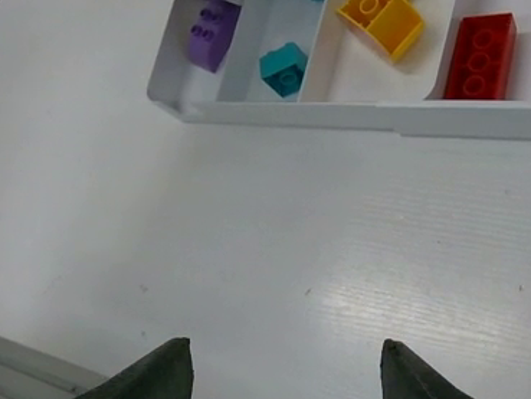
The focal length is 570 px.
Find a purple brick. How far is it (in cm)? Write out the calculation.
Pixel: (212, 33)
Edges: (201, 66), (222, 0)
Size in the image = √((222 - 201)² + (66 - 0)²) = 69 px
True size ≈ 5.8 cm
Depth = focal length · true size / size in the image = 570 · 5.8 / 69 = 47.9 cm
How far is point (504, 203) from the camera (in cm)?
35.3
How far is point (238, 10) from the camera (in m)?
0.48
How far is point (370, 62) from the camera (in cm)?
41.8
